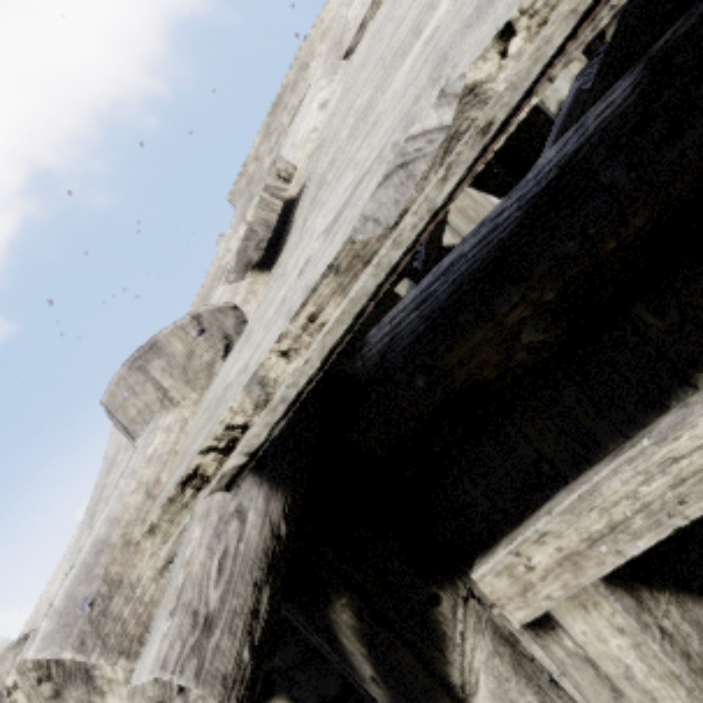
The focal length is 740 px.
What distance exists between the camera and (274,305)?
70.3 inches

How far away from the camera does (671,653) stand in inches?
78.3

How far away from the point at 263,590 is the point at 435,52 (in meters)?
1.14

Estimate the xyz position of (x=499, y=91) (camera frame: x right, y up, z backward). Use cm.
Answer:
(22, 38, -108)

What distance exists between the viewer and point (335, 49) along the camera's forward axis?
16.4 ft

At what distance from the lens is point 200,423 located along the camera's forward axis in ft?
6.65

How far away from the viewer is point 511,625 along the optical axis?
2.30 meters

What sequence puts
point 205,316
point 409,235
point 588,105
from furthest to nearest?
point 588,105 → point 205,316 → point 409,235

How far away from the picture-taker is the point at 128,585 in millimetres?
1846

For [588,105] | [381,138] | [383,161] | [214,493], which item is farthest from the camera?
[588,105]

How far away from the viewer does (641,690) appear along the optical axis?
205 cm

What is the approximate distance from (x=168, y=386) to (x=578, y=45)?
5.62 ft

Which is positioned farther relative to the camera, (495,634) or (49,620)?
(495,634)

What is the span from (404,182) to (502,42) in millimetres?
277

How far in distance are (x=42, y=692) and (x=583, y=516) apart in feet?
4.52

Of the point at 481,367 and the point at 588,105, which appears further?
the point at 588,105

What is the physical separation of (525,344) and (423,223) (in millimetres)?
741

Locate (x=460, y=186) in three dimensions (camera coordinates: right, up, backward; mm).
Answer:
(177, 256, -1163)

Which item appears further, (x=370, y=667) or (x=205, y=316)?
(x=205, y=316)

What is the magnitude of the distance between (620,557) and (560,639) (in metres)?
0.47

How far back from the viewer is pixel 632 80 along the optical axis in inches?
63.3

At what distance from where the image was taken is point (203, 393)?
2387mm

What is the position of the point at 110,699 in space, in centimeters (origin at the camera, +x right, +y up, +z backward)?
(-54, -80, -178)
